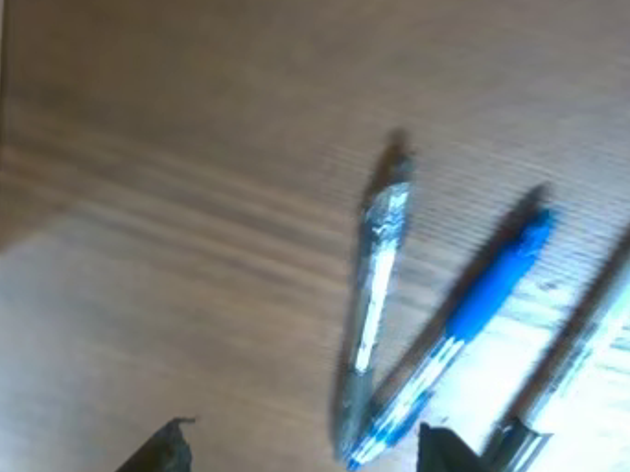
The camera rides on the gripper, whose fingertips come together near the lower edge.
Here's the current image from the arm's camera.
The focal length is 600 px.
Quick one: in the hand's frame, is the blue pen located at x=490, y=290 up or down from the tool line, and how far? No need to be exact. down by 3 centimetres
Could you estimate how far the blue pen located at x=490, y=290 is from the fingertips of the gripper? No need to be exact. 13 centimetres
